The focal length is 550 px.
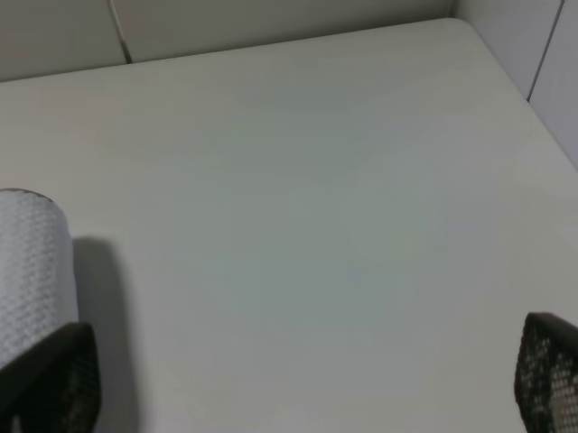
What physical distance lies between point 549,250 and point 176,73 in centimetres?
43.3

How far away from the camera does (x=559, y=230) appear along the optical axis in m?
0.470

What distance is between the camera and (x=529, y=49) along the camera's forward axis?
0.563m

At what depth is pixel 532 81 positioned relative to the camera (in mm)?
568

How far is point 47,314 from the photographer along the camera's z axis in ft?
1.204

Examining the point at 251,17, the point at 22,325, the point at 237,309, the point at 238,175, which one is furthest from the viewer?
the point at 251,17

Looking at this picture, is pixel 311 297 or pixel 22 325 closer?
pixel 22 325

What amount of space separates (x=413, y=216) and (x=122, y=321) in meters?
0.258

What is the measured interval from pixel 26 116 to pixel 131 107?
110 mm

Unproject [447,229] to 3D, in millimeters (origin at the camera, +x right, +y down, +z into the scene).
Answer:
(134, 10, 474)

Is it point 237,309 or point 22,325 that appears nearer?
point 22,325

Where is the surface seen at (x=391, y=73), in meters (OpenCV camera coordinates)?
(0.113, -0.163, 0.621)

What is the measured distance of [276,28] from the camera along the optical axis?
26.31 inches

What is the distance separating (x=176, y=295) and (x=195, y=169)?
14.3 cm

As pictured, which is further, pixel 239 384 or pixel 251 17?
pixel 251 17

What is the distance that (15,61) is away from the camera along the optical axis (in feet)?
2.097

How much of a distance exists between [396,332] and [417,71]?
0.332 metres

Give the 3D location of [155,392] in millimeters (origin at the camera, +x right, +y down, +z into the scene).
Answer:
(-95, 123, 389)

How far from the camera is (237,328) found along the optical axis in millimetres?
419

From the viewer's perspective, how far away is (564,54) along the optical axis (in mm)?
509

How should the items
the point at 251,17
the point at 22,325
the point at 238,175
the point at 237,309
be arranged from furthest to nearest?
the point at 251,17
the point at 238,175
the point at 237,309
the point at 22,325

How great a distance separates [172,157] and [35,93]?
199 millimetres

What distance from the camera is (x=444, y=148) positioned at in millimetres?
539
